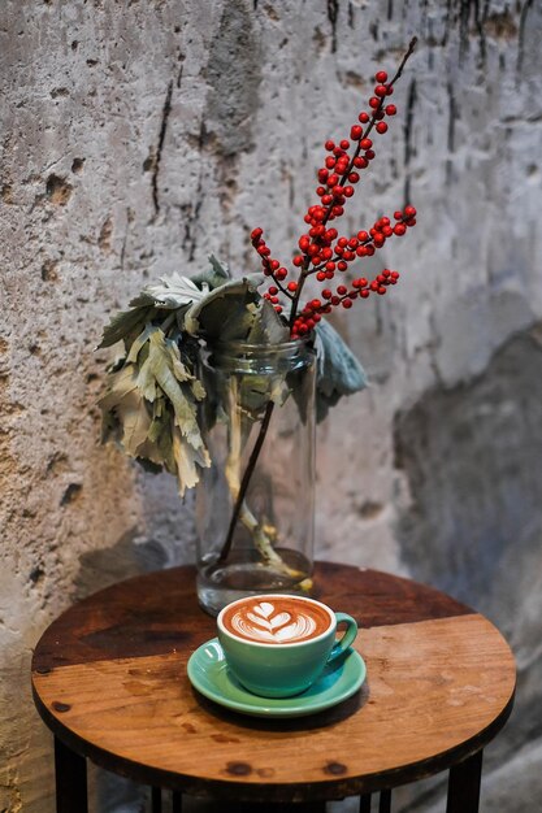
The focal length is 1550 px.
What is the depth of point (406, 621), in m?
1.466
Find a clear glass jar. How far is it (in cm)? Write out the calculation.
Pixel: (256, 470)
Opposite edges: (246, 595), (264, 346)
Size in the image = √((264 - 246)² + (595 - 346)²) = 250 px
Real size ≈ 24.1 cm
Distance from the camera = focal length × real size / size in the image = 1550 × 24.1 / 250 = 149.4 cm
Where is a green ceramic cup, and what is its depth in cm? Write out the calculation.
Pixel: (285, 651)
Opposite edges: (221, 644), (355, 637)
Size in the image = √((355 - 221)² + (644 - 637)²) = 134 px
Real size ≈ 11.0 cm
Distance from the camera = focal length × real size / size in the image = 1550 × 11.0 / 134 = 127.2 cm
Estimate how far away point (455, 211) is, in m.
1.881
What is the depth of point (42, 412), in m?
1.527
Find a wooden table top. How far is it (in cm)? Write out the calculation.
Pixel: (274, 757)
Opposite edges: (37, 691), (512, 695)
Size in the image = √((512 - 37)² + (695 - 691)²) = 475 px
Real size ≈ 40.3 cm
Distance from the camera = focal length × real size / size in the image = 1550 × 40.3 / 475 = 131.5 cm
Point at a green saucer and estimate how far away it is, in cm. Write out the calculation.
Pixel: (273, 707)
Opposite edges: (190, 681), (358, 688)
Size in the image = √((358 - 190)² + (688 - 681)²) = 168 px
Real size ≈ 14.1 cm
Distance from the camera = focal length × real size / size in the image = 1550 × 14.1 / 168 = 130.1 cm
